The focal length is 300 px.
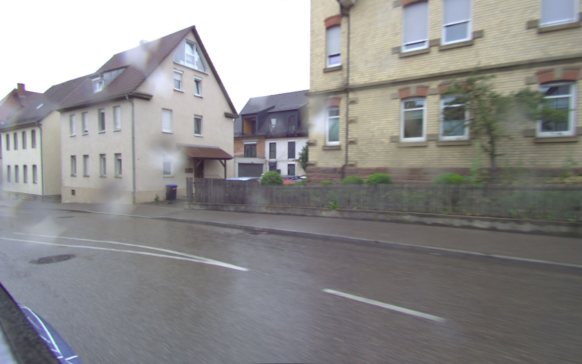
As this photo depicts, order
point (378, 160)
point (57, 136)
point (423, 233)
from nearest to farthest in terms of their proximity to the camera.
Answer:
point (423, 233), point (378, 160), point (57, 136)

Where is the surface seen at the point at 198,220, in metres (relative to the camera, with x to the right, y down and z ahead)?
(-3.38, 1.45, 11.56)

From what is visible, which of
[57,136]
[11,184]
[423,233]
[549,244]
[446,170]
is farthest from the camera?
[11,184]

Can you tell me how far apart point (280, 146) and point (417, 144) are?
2613cm

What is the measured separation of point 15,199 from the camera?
29.6 metres

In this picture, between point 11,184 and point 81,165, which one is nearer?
point 81,165

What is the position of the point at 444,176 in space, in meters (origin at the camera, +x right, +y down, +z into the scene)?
(5.10, -0.13, 9.75)

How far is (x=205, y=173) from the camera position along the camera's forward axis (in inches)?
937

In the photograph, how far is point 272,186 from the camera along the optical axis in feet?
38.7

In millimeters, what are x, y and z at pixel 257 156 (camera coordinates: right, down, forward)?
(-3595, -2932, 37514)

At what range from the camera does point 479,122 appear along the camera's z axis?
308 inches

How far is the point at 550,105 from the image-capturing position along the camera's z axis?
8.33 m

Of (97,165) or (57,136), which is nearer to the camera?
(97,165)

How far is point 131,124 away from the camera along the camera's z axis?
18698 mm

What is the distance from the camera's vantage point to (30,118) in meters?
28.4

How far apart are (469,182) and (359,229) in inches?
127

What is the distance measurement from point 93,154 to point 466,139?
2278 cm

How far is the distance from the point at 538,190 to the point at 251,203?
9106 millimetres

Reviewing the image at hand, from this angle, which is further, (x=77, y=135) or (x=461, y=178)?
(x=77, y=135)

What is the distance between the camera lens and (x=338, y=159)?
11.9 meters

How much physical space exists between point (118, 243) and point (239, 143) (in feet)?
70.3

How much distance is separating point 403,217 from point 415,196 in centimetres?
65

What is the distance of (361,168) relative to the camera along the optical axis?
11.3 m
